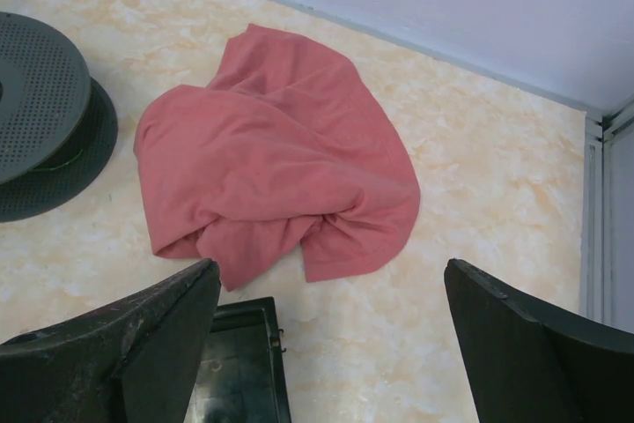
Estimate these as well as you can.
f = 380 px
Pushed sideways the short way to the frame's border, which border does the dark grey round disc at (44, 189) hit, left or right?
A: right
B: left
B
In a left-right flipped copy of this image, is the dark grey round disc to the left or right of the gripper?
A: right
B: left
A
